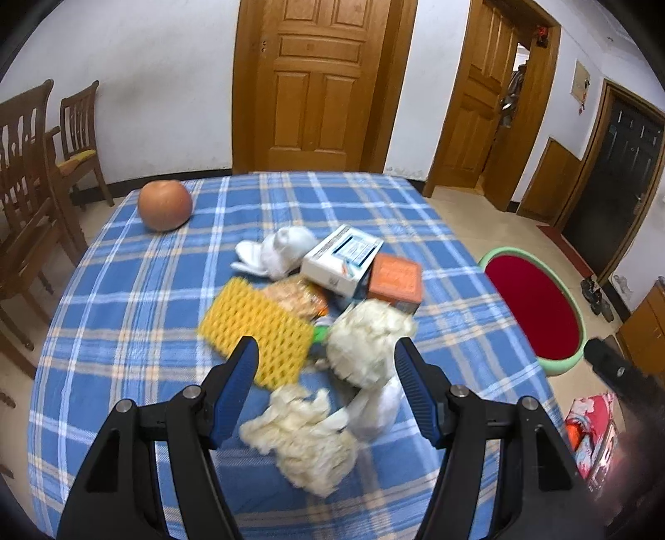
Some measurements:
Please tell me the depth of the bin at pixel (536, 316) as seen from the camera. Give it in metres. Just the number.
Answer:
0.397
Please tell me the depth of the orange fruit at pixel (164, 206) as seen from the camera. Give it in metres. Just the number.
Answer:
0.255
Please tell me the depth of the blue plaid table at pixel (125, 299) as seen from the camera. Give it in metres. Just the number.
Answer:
0.203
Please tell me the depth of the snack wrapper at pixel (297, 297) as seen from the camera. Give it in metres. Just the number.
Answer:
0.216
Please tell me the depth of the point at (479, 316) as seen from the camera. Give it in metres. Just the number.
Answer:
0.245
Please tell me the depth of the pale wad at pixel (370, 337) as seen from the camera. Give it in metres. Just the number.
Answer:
0.138
